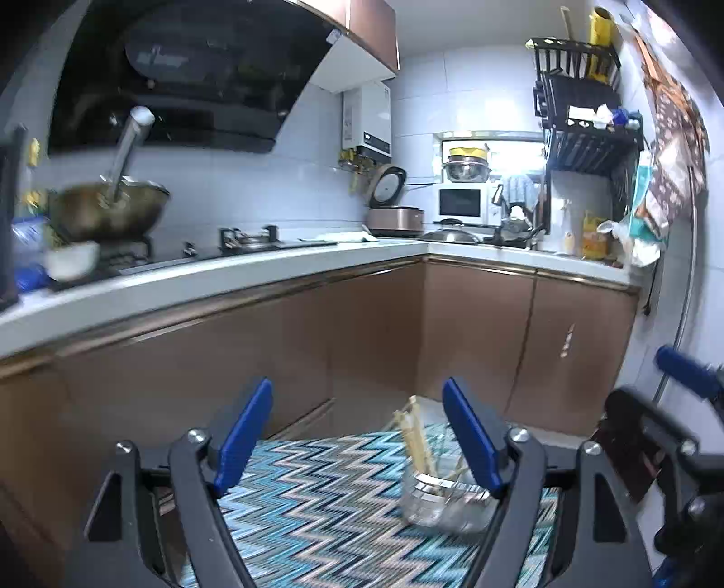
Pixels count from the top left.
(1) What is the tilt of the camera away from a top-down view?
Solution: 75°.
